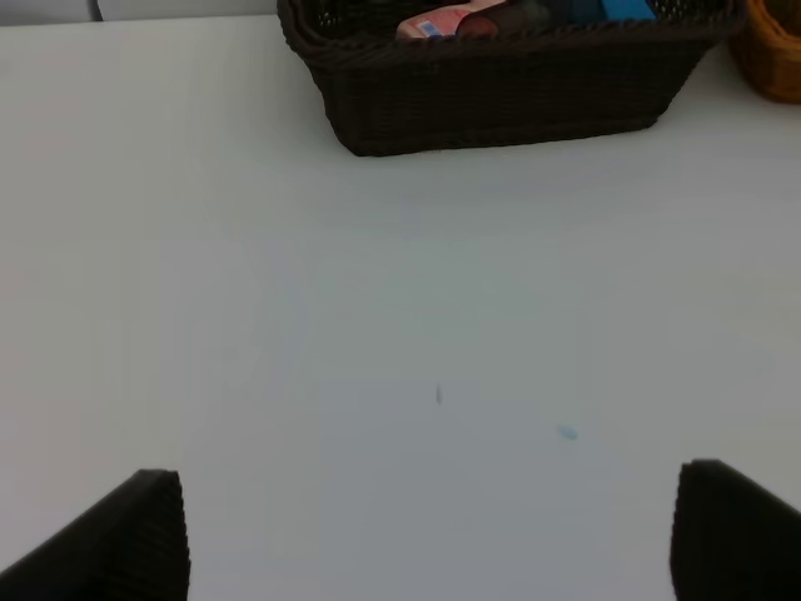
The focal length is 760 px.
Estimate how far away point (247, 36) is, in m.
0.604
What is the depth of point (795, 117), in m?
0.561
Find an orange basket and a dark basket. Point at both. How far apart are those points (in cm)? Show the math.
Orange basket: pixel (775, 63), depth ≈ 54.7 cm
Dark basket: pixel (501, 94), depth ≈ 49.4 cm
Offset across the image ≈ 20.5 cm
Depth offset = 54.7 - 49.4 = 5.3 cm
Distance = sqrt(offset across the image^2 + depth offset^2) = sqrt(20.5^2 + 5.3^2) = 21.2 cm
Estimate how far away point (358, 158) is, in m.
0.528
